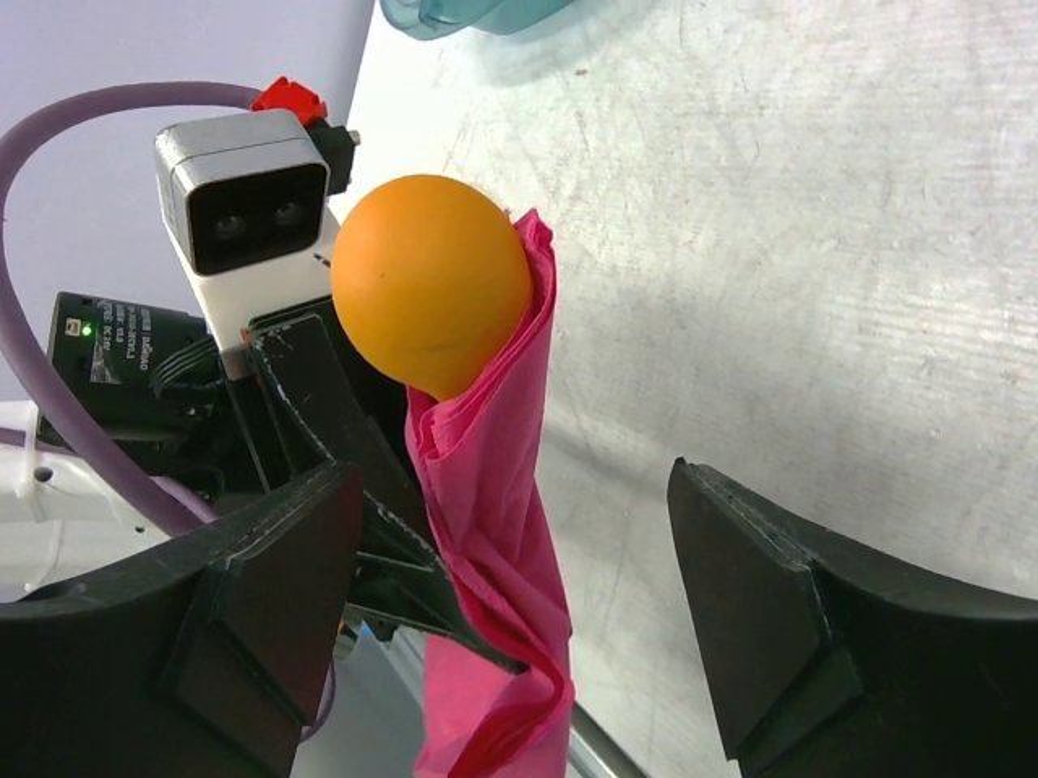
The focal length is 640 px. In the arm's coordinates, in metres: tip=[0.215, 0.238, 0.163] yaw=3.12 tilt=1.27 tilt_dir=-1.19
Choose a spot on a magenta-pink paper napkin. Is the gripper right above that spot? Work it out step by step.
Magenta-pink paper napkin: at (498, 725)
Going straight down, the gripper lands at: (841, 488)
Gap right in the picture ≈ -0.020 m
Gap up in the picture ≈ -0.063 m
Picture right, in the arm's axes = (cos(yaw), sin(yaw)) = (cos(3.12), sin(3.12)) = (-1.000, 0.022)
Picture up, in the arm's axes = (-sin(yaw), cos(yaw)) = (-0.022, -1.000)
Move = gap right × picture right + gap up × picture up = -0.020 × (-1.000, 0.022) + (-0.063) × (-0.022, -1.000) = (0.021, 0.063) m
New position = tip + move = (0.215, 0.238) + (0.021, 0.063) = (0.236, 0.301) m
Distance to move = √(0.021² + 0.063²) = 0.066 m
Lined up (within 0.02 m)? 0.066 ≥ 0.02, so no
